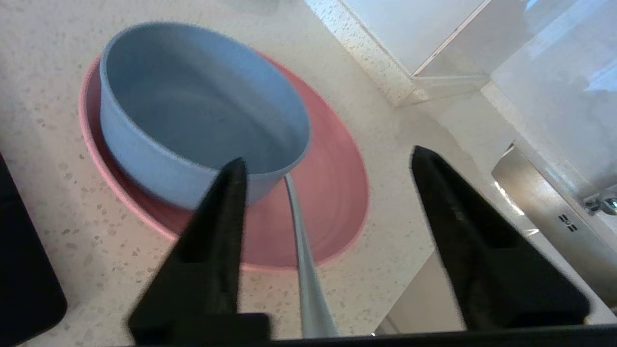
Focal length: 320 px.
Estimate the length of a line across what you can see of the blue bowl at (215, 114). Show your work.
Physical span ≈ 12.3 cm
Edges: (100, 117), (306, 113)
Span in pixels = sqrt((306 - 100)^2 + (117 - 113)^2) = 206 px
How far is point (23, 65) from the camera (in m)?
0.194
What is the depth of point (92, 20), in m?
0.245
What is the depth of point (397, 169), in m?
0.347
